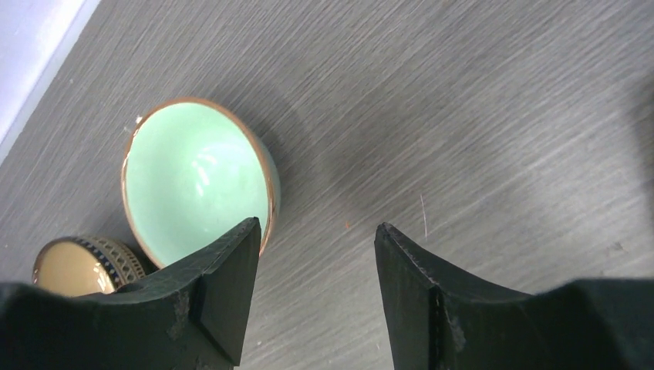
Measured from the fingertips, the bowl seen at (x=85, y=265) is 219 millimetres away.
